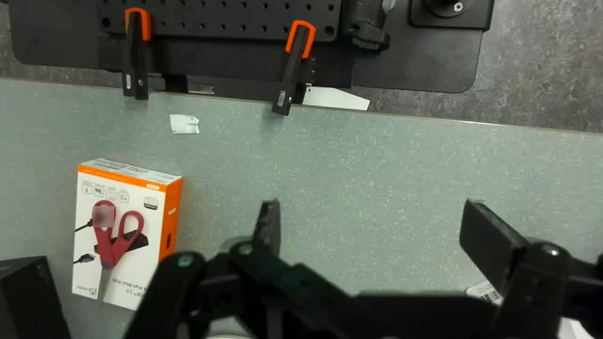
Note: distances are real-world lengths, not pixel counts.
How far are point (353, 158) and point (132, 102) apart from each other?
0.312 metres

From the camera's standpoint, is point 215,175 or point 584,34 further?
point 584,34

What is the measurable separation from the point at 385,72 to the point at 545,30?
0.992 metres

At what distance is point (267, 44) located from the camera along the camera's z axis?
0.448m

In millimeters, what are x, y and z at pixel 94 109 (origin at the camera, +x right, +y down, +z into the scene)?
(-293, -86, 486)

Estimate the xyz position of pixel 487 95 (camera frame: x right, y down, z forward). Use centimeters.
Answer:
(62.4, -25.7, 117.3)

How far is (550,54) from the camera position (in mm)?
1122

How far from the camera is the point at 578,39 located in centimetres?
110.3

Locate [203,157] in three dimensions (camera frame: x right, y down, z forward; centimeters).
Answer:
(-13.7, -1.9, 47.6)

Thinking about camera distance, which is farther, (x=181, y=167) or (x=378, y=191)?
(x=181, y=167)

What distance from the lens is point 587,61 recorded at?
3.646 ft

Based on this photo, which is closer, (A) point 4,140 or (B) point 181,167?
(B) point 181,167

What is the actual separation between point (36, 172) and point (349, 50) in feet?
1.613

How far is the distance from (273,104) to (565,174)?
0.359 metres

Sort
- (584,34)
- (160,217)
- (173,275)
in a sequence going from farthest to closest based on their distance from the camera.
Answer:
1. (584,34)
2. (160,217)
3. (173,275)

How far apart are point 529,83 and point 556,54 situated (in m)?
0.113

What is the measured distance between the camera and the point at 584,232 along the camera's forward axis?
0.422 meters

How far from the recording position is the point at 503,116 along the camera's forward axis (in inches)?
46.45

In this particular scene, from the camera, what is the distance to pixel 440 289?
1.519 ft

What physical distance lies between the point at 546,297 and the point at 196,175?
450mm

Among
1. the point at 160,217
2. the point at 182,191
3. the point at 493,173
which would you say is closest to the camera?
the point at 493,173

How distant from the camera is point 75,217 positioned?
52.6 cm

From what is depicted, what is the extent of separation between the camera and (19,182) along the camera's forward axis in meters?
0.527
